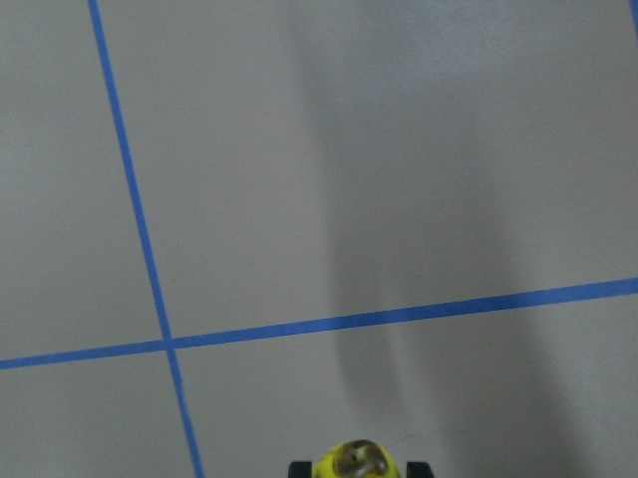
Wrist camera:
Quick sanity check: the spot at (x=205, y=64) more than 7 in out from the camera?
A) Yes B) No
A) Yes
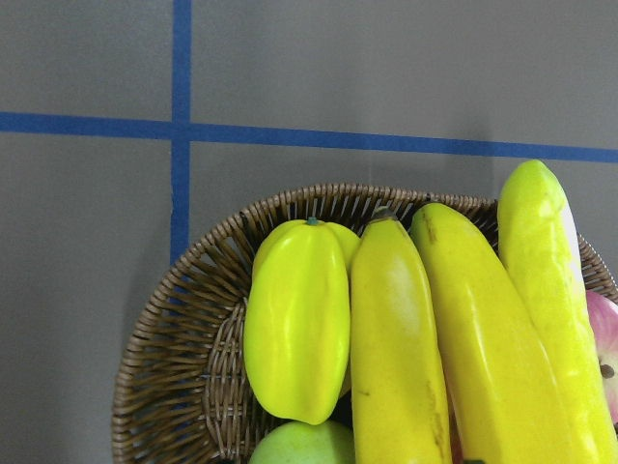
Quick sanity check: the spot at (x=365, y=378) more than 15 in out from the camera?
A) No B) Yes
A) No
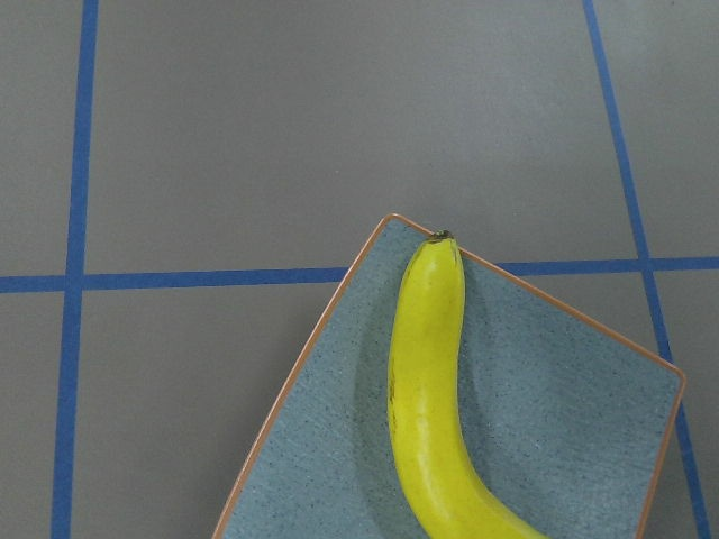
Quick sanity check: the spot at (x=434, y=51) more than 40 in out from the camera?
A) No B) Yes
A) No
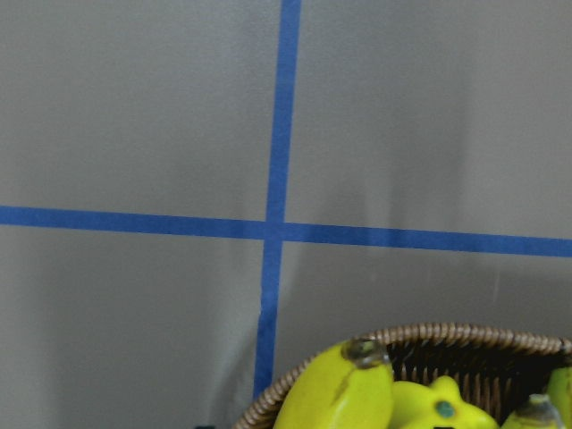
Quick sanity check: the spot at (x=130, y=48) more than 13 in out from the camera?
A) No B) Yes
A) No
